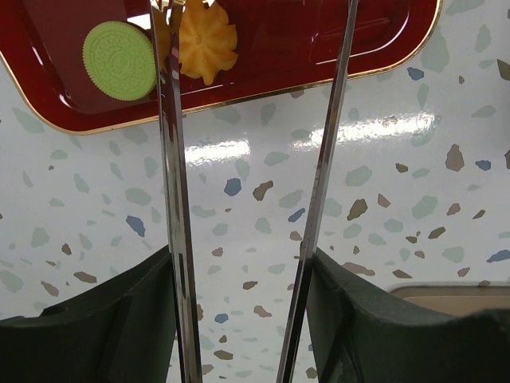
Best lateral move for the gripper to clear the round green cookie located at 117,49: right.
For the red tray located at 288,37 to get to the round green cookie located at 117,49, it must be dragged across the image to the left.
